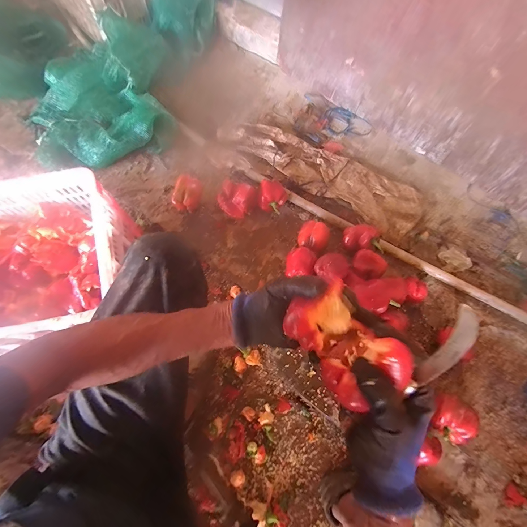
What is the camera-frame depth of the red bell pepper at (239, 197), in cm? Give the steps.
Edge pixels: (246, 182), (231, 217)
True size parallel to the image plane: about 12.1 cm
Size in the image = sqrt((246 - 231)^2 + (217 - 182)^2) = 38 px
Focal length: about 280 px
Distance = focal length * true size / size in the image = 280 * 12.1 / 38 = 89.2 cm
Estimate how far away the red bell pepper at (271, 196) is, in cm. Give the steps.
Edge pixels: (268, 179), (268, 212)
True size parallel to the image plane: about 10.5 cm
Size in the image = 212 - 179 = 33 px
Distance = focal length * true size / size in the image = 280 * 10.5 / 33 = 89.1 cm
